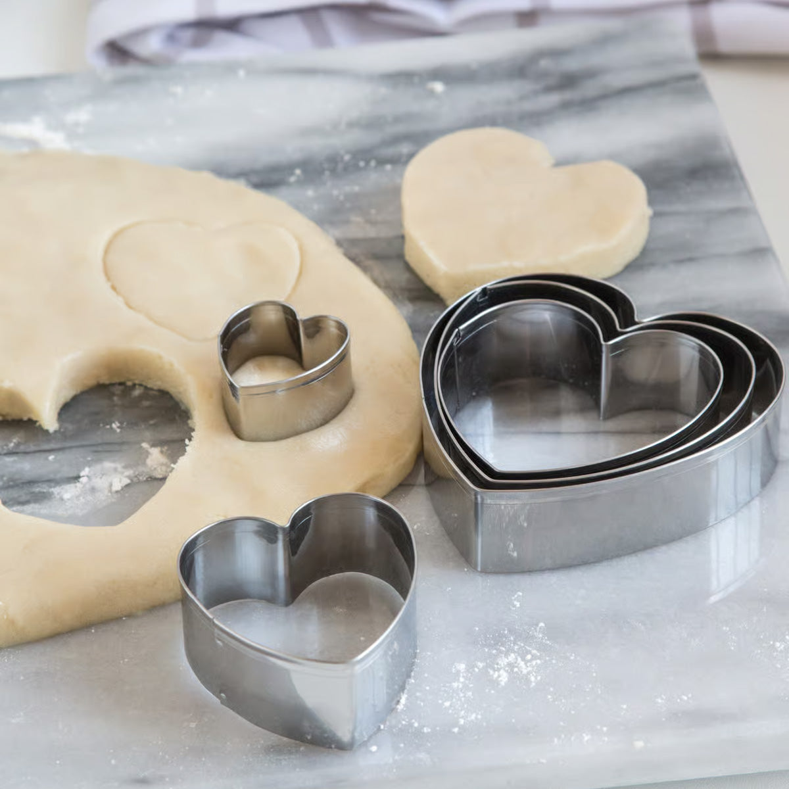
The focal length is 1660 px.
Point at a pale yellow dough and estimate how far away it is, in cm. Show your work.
Pixel: (516, 213)
Opposite edges: (402, 208), (648, 217)
Apparent size = √((648 − 402)² + (217 − 208)²) = 246 px
Actual size ≈ 7.7 cm
Distance = focal length × actual size / apparent size = 1660 × 7.7 / 246 = 52.0 cm
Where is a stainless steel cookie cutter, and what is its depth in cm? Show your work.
Pixel: (613, 496)
Opposite edges: (439, 517), (777, 429)
Apparent size = √((777 − 439)² + (517 − 429)²) = 349 px
Actual size ≈ 9.2 cm
Distance = focal length × actual size / apparent size = 1660 × 9.2 / 349 = 43.8 cm
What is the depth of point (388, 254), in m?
0.534
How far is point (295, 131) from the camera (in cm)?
58.8
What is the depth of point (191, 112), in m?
0.600
